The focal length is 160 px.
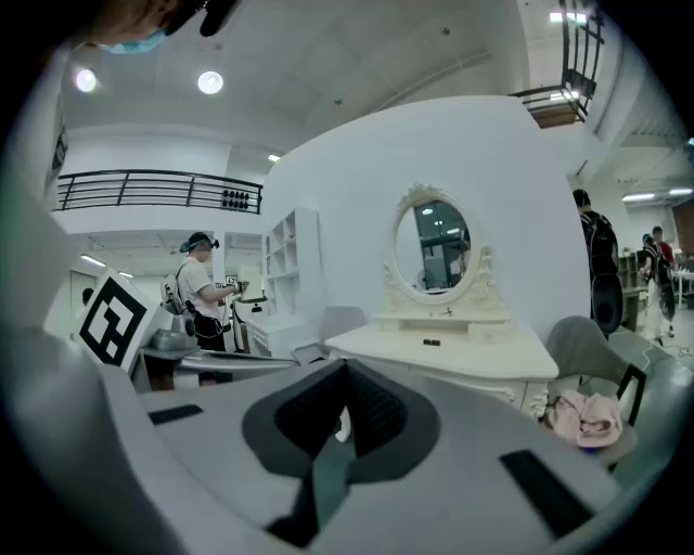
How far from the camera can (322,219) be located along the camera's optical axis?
1625mm

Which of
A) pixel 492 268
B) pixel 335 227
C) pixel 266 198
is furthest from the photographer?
pixel 266 198

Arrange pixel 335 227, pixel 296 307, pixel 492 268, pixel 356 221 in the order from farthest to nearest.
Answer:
1. pixel 296 307
2. pixel 335 227
3. pixel 356 221
4. pixel 492 268

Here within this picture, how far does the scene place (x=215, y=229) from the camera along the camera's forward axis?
2620mm

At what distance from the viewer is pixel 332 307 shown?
4.922 feet

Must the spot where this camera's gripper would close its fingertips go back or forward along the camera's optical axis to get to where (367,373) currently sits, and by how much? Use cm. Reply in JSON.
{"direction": "back", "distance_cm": 1.9}

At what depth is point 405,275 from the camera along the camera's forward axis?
101.5cm

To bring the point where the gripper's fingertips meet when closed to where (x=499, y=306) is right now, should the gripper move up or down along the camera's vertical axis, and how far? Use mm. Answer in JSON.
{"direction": "down", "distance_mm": 80}

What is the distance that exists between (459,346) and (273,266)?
200.8cm

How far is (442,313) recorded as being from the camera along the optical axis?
0.77m

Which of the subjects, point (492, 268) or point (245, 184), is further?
point (245, 184)

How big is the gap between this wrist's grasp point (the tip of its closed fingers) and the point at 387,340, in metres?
0.75

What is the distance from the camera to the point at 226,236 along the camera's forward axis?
3053 millimetres

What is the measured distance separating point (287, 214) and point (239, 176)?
3.54m

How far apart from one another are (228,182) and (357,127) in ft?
12.37

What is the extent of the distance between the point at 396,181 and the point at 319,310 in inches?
50.69

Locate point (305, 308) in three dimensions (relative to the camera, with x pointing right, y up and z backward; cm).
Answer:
(-40.9, -27.9, -148.0)

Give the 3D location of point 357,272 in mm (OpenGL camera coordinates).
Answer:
(65, 47, -1308)

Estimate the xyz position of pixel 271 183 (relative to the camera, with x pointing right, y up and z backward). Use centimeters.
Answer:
(-155.1, 190.0, -282.9)

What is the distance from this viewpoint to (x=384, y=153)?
3.440 ft

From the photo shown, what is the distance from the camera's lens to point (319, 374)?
0.09 metres

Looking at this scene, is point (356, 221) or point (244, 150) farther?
point (244, 150)

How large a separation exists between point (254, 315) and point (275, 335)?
1.34 m

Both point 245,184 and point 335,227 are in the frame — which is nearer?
point 335,227

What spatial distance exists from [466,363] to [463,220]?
0.71m

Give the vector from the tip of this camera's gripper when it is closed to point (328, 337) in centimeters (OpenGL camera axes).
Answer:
(-18.5, -48.7, -132.6)

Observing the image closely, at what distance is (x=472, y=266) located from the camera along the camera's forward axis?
2.299ft
